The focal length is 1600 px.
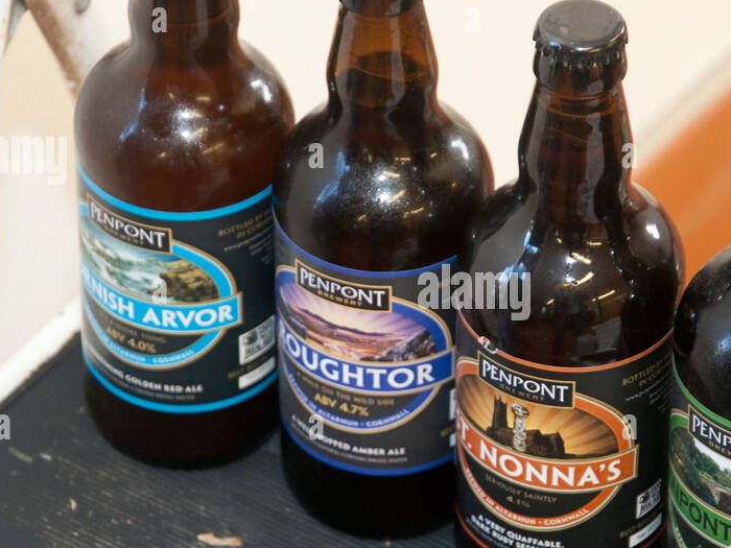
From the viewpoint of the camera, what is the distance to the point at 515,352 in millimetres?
731

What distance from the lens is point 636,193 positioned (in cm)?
74

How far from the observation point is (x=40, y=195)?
116 cm

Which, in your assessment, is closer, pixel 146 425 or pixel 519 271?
pixel 519 271

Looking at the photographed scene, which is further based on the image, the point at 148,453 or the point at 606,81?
the point at 148,453

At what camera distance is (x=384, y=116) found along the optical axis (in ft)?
2.53

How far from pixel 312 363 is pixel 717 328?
22 centimetres

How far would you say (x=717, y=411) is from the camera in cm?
69

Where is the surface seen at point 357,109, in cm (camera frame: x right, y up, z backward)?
(0, 8, -77)

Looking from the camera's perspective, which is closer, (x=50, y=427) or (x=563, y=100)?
(x=563, y=100)

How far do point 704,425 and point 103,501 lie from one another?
37 cm

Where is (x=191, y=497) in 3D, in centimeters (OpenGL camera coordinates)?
(-10, -13, -91)

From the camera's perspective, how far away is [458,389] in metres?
0.78

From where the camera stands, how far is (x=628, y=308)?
0.72 metres

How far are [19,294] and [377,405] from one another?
0.46m

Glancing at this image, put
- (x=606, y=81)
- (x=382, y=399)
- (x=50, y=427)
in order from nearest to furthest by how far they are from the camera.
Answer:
1. (x=606, y=81)
2. (x=382, y=399)
3. (x=50, y=427)

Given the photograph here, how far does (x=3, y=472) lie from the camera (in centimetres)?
93

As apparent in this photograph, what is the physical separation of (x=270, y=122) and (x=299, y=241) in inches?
3.1

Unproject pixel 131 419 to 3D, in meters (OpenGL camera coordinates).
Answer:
(-0.13, -0.08, -0.92)

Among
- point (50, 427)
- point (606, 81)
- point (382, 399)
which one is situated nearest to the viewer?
point (606, 81)

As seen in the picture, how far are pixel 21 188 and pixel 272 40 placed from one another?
211 mm

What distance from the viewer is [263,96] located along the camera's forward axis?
840 millimetres

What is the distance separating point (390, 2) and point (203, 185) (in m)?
0.15
